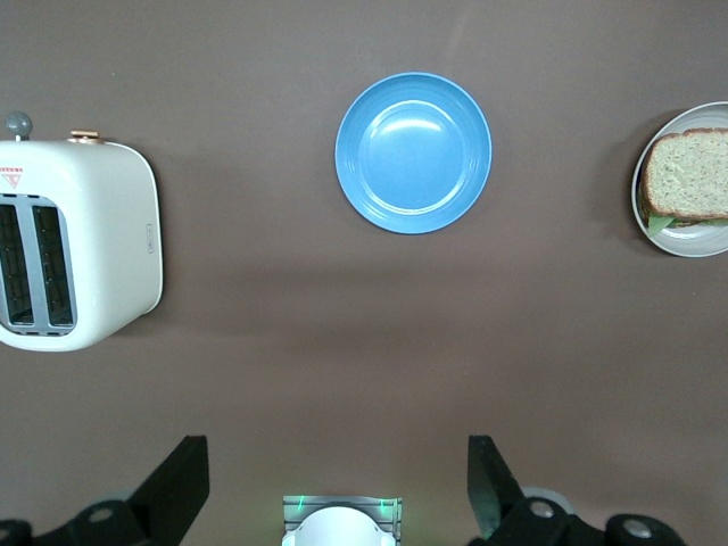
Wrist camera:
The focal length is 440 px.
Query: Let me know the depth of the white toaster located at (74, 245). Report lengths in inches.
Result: 18 inches
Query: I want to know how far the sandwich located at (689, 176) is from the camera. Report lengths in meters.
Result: 0.54 meters
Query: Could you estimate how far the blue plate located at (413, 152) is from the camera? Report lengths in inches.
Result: 23 inches
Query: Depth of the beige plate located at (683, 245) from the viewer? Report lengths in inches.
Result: 24 inches
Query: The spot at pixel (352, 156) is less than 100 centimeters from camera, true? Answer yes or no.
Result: yes
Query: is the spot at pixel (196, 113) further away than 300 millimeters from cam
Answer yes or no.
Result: yes
